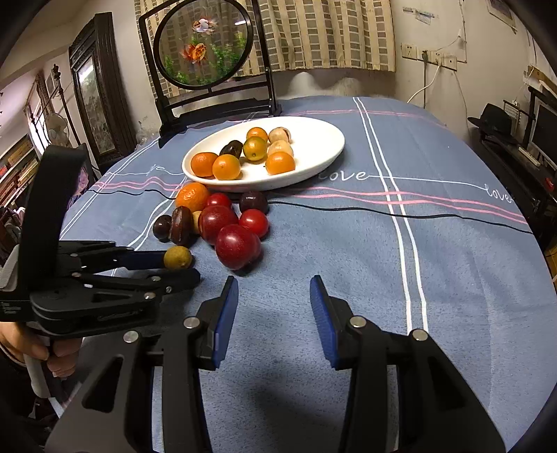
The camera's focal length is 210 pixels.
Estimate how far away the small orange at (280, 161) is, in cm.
26.1
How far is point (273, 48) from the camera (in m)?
0.75
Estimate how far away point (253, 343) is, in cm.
13.3
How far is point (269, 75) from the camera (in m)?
0.43
